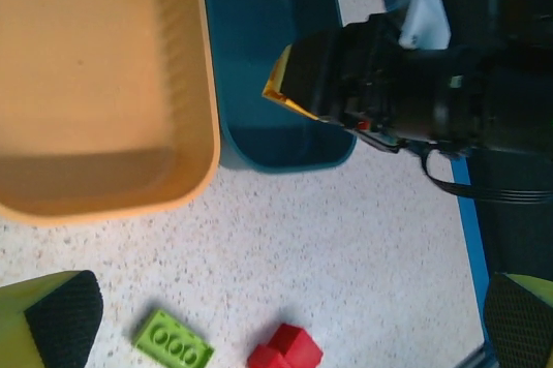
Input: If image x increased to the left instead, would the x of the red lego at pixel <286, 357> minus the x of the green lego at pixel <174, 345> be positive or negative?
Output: Negative
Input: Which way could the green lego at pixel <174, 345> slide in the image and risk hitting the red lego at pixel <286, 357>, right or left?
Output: Right
